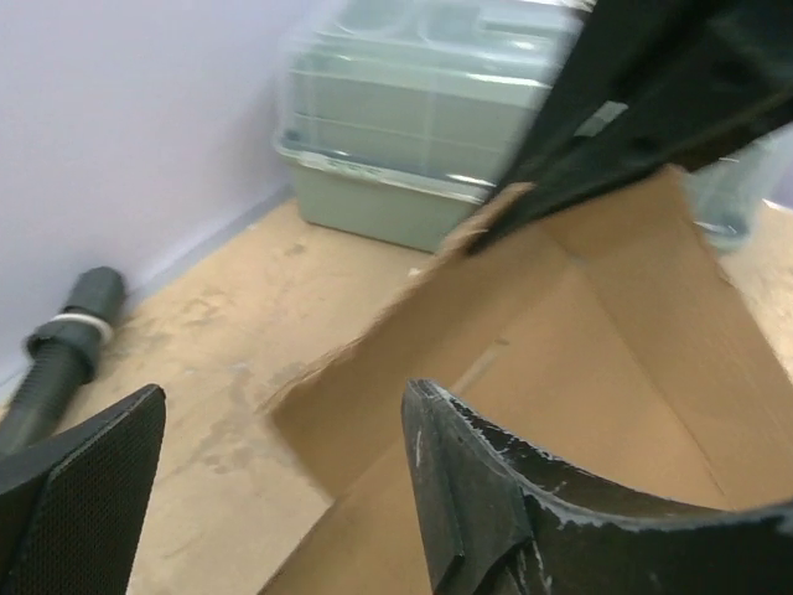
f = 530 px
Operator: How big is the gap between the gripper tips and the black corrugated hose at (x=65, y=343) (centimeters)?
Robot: 39 cm
